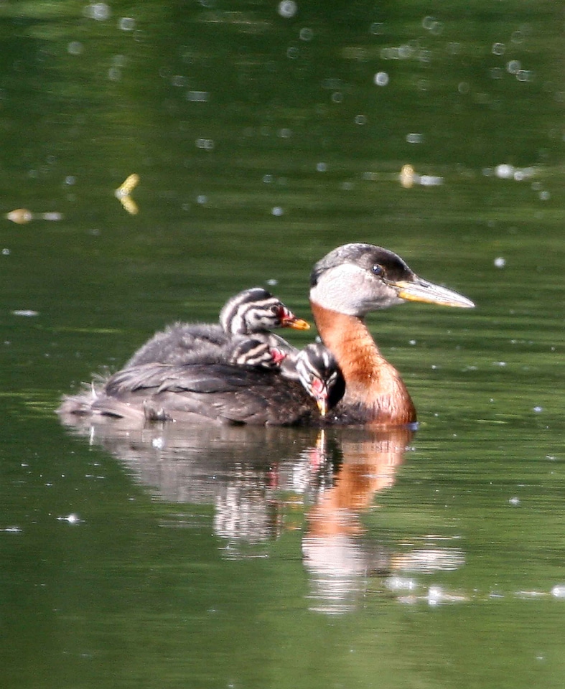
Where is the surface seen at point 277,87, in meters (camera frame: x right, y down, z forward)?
(-0.05, -2.81, 21.06)

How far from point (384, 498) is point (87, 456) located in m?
1.42

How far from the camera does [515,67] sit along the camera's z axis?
23.0 meters

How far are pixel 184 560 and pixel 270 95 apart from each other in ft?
46.2

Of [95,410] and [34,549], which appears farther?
[95,410]

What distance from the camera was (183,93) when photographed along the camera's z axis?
66.5ft

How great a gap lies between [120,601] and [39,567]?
18.9 inches

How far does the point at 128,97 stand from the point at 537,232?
7149mm

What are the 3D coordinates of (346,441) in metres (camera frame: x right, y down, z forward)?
(0.30, 0.46, 9.05)

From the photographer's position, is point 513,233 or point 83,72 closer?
point 513,233

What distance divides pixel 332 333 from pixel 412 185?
235 inches

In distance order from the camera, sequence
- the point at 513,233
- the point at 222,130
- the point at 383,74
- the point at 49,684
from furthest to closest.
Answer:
the point at 383,74 > the point at 222,130 > the point at 513,233 > the point at 49,684

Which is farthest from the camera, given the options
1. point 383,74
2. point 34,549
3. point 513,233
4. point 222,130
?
point 383,74

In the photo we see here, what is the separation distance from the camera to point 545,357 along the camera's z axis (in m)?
10.2

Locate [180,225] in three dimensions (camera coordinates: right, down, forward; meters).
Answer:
(-0.72, -0.84, 13.69)

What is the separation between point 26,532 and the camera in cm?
702

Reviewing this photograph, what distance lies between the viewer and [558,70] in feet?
74.3

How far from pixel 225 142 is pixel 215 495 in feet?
33.5

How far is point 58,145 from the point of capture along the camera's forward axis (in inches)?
671

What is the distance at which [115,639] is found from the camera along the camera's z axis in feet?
19.2

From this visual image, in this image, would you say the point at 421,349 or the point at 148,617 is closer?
the point at 148,617

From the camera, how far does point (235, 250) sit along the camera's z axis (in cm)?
1272

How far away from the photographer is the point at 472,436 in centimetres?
888
